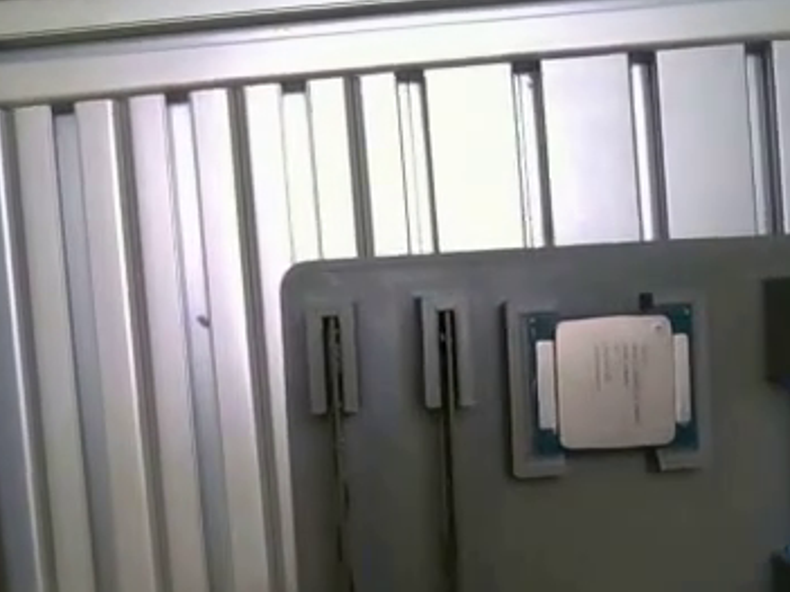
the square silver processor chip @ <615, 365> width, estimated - 3.8cm.
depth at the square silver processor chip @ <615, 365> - 28.3cm.
